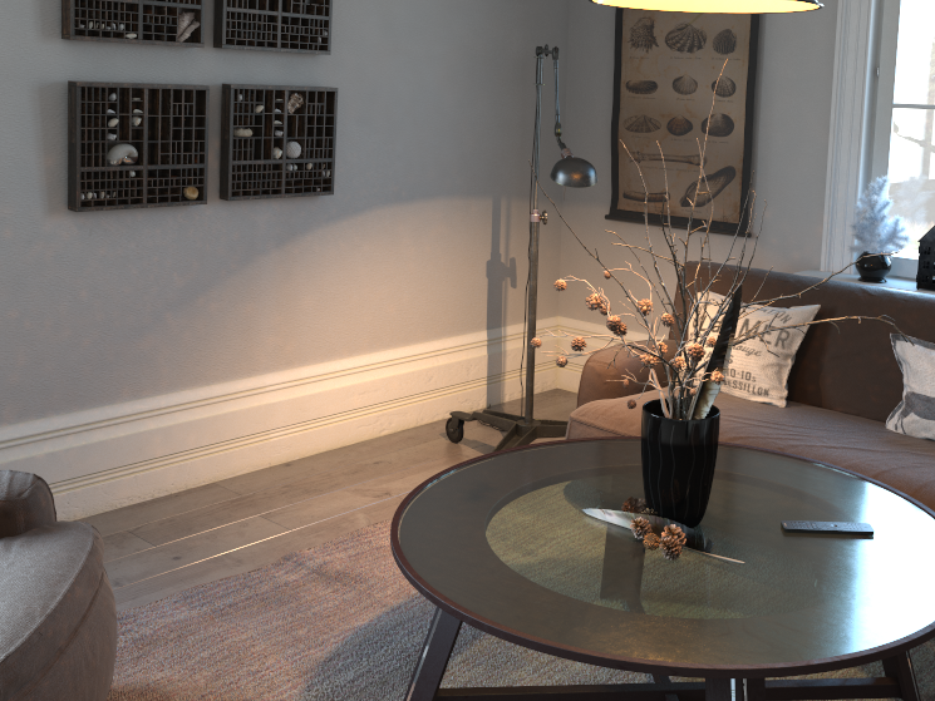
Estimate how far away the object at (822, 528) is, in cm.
256.4
